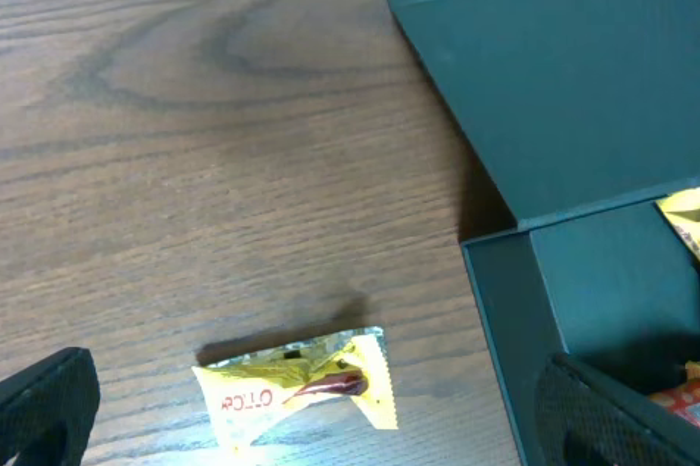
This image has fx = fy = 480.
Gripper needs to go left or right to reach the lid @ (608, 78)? right
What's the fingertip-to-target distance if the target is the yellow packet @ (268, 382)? 16.8 centimetres
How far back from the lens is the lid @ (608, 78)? 27.1 centimetres
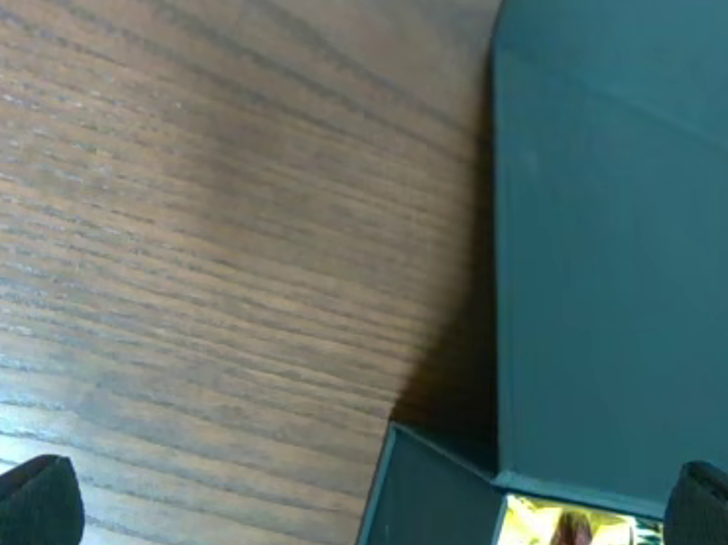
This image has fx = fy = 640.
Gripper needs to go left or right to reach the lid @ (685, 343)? right
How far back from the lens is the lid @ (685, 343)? 23.7 centimetres
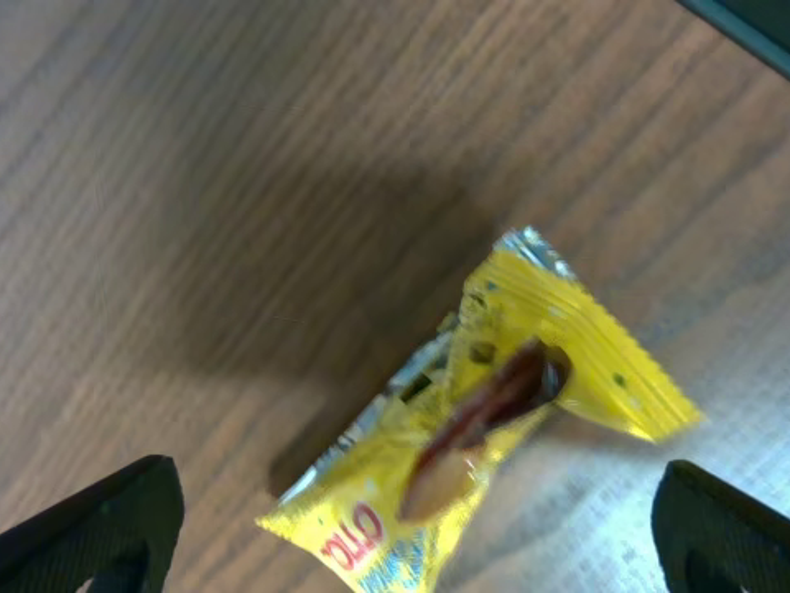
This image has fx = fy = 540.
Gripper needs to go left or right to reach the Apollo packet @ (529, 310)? right
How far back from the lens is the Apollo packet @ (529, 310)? 11.0 centimetres
